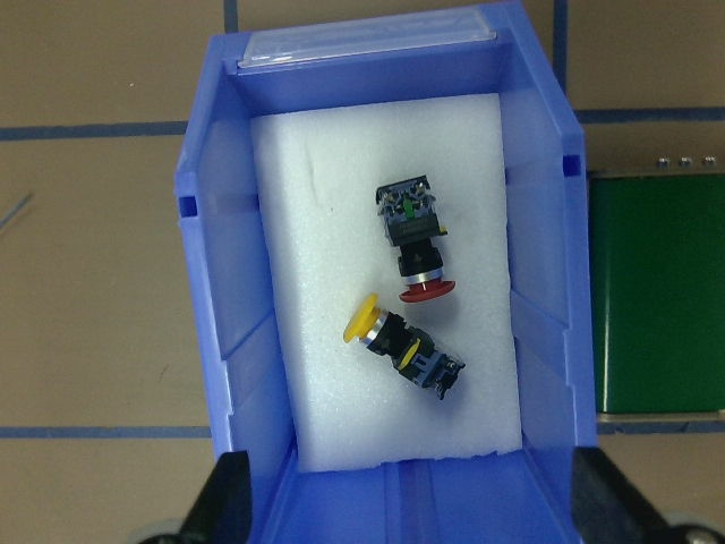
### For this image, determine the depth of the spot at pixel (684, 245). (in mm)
325 mm

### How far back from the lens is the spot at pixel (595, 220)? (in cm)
33.3 cm

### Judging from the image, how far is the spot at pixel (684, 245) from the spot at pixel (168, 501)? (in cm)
43.3 cm

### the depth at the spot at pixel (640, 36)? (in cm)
37.6 cm

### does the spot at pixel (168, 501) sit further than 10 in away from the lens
yep

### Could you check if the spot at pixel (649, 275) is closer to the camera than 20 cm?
nope

